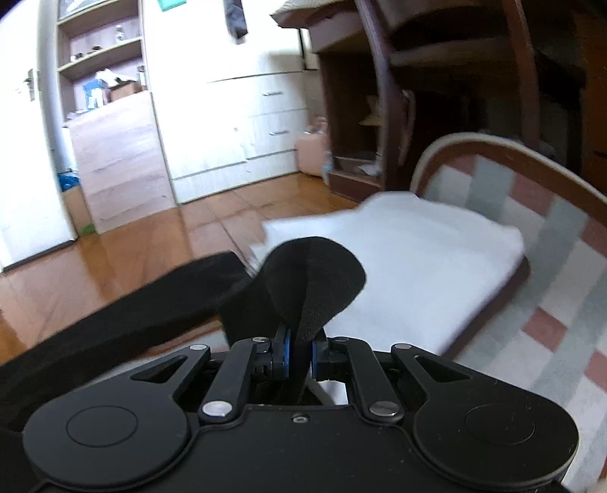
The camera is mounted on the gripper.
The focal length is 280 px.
Along the camera's viewing axis, point (426, 62) is 43 centimetres out.
The distance from the camera to point (343, 174) is 96 centimetres.
In this image, the depth of point (529, 243) is roughly 31 centimetres.
The scene depth at point (462, 126) is 71 centimetres.
Looking through the camera, point (67, 222) is about 115 centimetres away.
Out of point (535, 177) and point (415, 311), the one further from the camera is point (535, 177).
